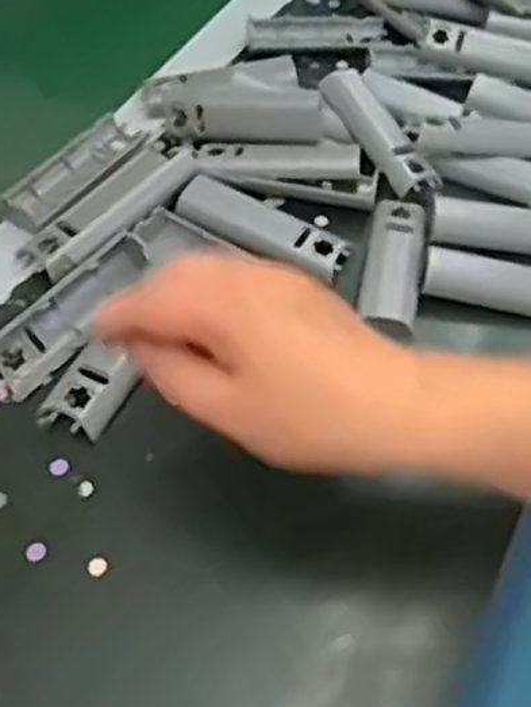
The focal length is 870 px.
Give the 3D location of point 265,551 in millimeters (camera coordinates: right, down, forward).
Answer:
(1, 99, 443)

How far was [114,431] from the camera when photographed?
44.5 centimetres

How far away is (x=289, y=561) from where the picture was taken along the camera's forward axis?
1.454 ft

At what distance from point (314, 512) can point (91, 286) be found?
0.590 ft

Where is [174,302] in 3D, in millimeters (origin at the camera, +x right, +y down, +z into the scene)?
(-35, -20, 348)

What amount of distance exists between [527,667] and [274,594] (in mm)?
755

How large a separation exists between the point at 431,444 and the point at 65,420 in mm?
193

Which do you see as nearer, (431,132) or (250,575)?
(250,575)

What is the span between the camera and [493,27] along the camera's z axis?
62.4 centimetres

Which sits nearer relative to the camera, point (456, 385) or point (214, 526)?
point (456, 385)

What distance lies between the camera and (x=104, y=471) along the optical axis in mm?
436

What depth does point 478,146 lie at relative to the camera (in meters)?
0.566

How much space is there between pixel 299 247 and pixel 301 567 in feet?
0.603

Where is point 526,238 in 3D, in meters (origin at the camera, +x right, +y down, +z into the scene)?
(0.162, -0.072, 0.525)

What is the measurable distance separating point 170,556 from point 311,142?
11.09 inches

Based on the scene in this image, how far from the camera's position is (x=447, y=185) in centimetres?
55.7

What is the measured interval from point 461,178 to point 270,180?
129mm

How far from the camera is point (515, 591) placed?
106.6cm

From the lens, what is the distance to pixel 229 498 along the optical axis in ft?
1.470

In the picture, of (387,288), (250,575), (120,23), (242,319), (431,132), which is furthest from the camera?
(120,23)

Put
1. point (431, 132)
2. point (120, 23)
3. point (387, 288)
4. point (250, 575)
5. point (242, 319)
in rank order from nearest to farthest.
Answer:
point (242, 319)
point (250, 575)
point (387, 288)
point (431, 132)
point (120, 23)

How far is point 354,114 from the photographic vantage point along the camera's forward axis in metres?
0.562
